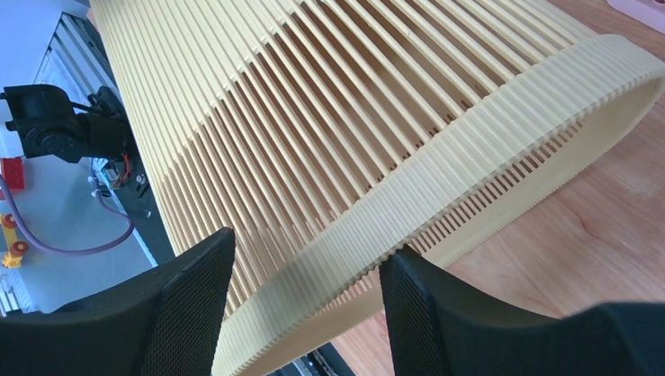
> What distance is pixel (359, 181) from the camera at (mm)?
129mm
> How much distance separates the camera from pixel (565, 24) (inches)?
4.6in
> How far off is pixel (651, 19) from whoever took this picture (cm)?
27.6cm
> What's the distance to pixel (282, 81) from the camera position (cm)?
14.8cm
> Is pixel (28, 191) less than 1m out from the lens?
yes
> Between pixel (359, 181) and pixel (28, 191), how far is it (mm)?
866mm
